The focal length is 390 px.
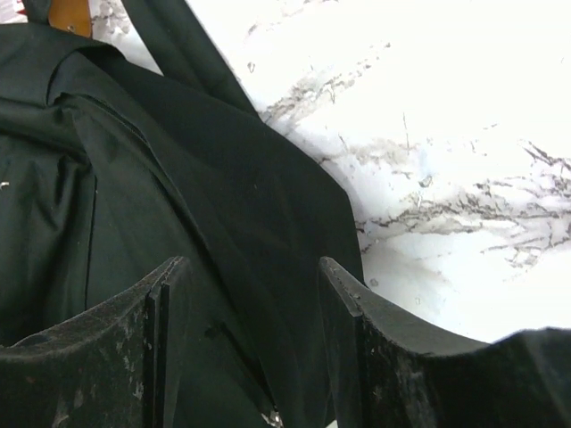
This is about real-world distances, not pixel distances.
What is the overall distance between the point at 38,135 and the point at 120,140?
0.094m

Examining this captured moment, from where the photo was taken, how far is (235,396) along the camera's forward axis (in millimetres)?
183

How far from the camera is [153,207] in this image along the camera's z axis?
0.665 feet

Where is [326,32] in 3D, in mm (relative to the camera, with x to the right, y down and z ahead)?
(25, -112, 240)

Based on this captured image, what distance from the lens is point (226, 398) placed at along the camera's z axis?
184 millimetres

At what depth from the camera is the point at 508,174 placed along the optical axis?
0.215 metres

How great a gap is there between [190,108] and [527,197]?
7.86 inches

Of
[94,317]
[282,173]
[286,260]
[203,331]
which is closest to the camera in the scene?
[94,317]

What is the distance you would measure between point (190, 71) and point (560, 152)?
0.772 ft

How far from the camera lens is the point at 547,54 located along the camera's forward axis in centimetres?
19.9

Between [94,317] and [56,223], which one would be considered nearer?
[94,317]

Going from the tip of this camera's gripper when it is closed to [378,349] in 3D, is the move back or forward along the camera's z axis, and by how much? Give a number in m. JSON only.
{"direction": "back", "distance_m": 0.084}

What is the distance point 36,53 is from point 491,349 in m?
0.317

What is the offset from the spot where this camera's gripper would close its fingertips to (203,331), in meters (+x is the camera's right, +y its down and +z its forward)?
(-0.027, 0.036, 0.034)

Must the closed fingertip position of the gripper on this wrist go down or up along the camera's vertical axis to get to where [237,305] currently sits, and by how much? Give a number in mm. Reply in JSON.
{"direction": "down", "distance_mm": 22}

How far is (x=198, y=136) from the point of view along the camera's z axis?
228mm

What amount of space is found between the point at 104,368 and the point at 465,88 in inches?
8.67

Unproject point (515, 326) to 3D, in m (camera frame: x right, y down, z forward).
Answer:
(0.132, 0.065, 0.226)

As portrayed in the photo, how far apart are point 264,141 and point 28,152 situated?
0.534 feet

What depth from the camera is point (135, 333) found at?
0.083 metres

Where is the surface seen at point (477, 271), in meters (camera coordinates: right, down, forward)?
(0.112, 0.034, 0.229)

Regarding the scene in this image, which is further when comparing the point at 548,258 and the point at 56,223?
the point at 56,223

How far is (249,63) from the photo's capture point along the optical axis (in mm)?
264

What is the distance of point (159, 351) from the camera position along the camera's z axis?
0.329ft

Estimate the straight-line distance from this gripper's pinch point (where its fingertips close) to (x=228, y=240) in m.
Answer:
0.043

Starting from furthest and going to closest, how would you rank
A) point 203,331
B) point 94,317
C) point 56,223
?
1. point 56,223
2. point 203,331
3. point 94,317

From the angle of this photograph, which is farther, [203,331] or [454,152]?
[454,152]
